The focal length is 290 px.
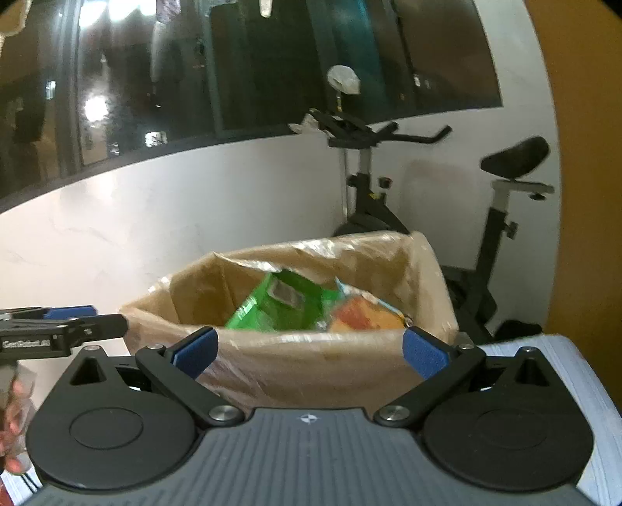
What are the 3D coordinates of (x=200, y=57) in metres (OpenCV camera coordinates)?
(-0.566, -1.034, 1.175)

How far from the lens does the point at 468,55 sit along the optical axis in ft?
2.88

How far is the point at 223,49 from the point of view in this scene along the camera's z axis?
1.23m

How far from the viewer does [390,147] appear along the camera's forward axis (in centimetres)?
133.7

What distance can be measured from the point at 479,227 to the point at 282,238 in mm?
918

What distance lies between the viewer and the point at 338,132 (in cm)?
108.6

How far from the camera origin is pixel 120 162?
995mm

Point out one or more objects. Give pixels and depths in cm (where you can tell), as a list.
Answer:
- box (311,365): 16.9 cm
- green bag (280,303)
- orange bag (365,315): 26.4 cm

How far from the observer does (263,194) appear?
1.34 meters

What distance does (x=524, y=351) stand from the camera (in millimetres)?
73

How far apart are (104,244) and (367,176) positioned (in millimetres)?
1097

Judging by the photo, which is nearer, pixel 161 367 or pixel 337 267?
pixel 161 367

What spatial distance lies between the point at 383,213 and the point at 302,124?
2.414ft

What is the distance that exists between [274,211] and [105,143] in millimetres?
892

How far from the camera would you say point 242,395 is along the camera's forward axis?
0.20 meters

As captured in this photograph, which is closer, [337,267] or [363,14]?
[337,267]

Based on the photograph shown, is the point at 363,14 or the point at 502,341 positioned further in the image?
the point at 363,14

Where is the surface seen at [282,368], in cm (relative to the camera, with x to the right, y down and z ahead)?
(-1.8, 6.9, 17.6)
